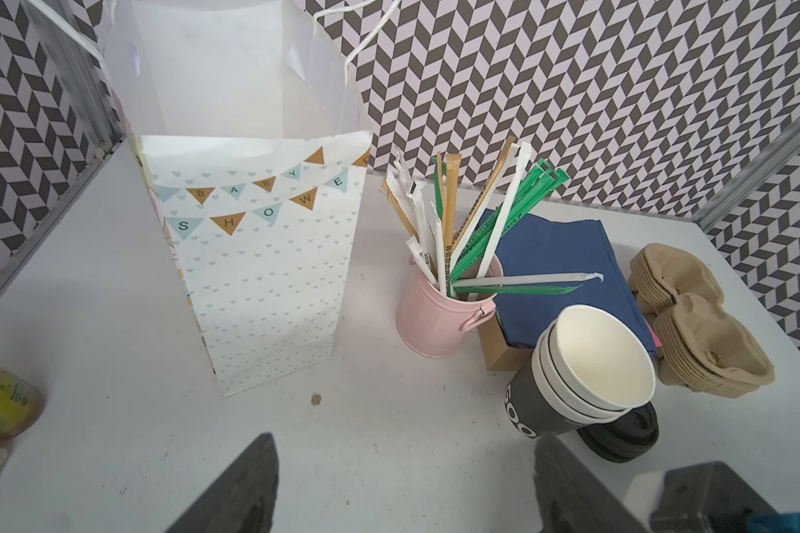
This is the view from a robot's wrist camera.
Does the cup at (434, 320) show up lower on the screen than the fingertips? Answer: No.
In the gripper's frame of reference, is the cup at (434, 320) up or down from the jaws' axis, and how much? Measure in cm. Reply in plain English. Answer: The TCP, moving up or down in the end effector's frame to center on the cup at (434, 320), needs to go 13.5 cm down.
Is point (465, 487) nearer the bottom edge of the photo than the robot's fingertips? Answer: Yes.
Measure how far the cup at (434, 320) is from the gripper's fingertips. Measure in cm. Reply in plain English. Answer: The cup at (434, 320) lies roughly 26.8 cm from the fingertips.
